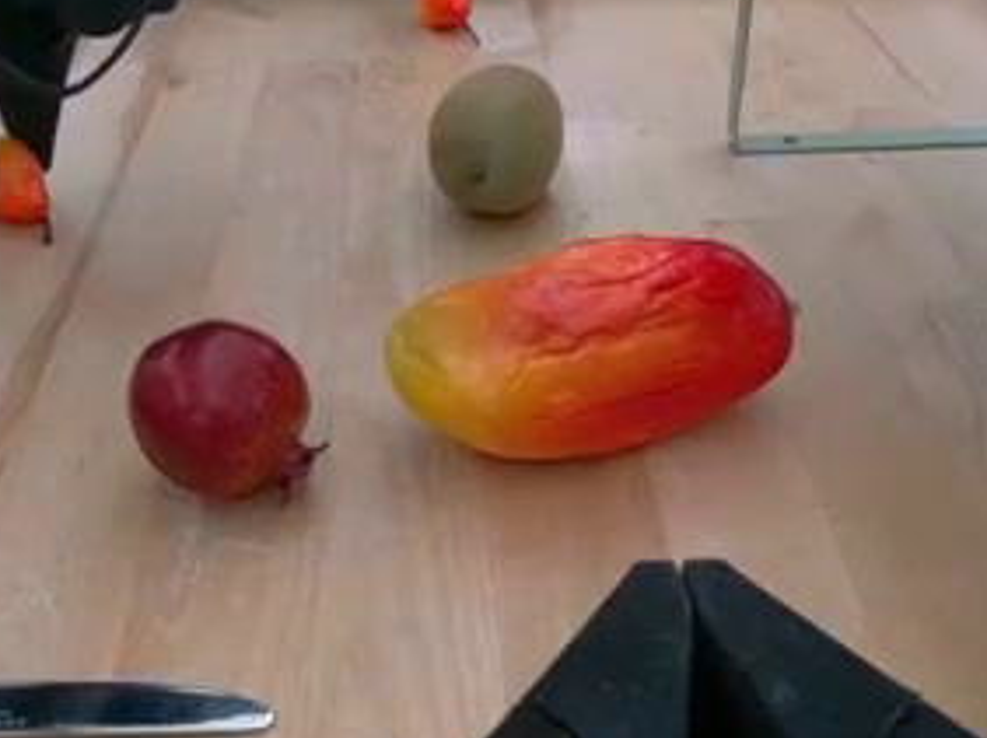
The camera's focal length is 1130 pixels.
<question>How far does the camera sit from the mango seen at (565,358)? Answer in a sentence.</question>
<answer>The mango seen at (565,358) appears at a camera distance of 31.4 cm.</answer>
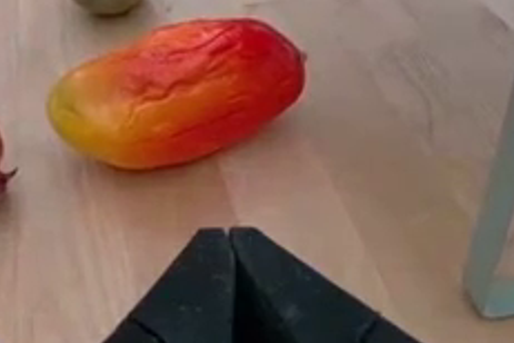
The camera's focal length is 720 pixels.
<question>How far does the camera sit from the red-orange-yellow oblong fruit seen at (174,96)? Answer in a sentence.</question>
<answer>The red-orange-yellow oblong fruit seen at (174,96) appears at a camera distance of 31.4 cm.</answer>
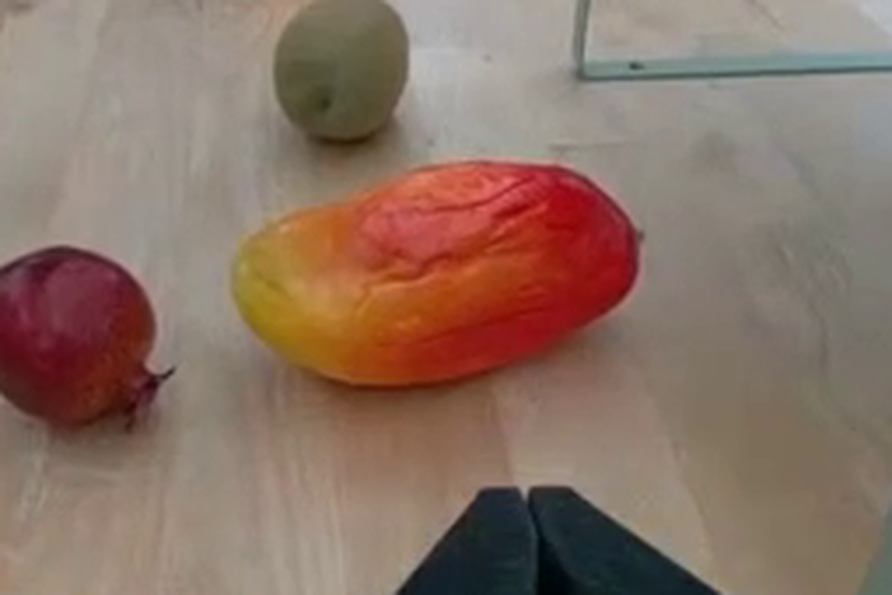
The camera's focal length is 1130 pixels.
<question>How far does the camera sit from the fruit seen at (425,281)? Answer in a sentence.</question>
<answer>The fruit seen at (425,281) appears at a camera distance of 31.4 cm.</answer>
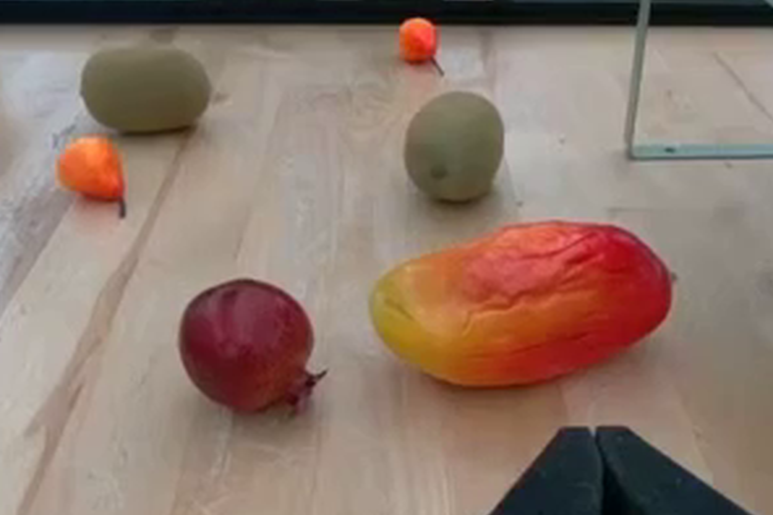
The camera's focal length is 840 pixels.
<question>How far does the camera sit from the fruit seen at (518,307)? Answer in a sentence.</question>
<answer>The fruit seen at (518,307) appears at a camera distance of 31.8 cm.</answer>
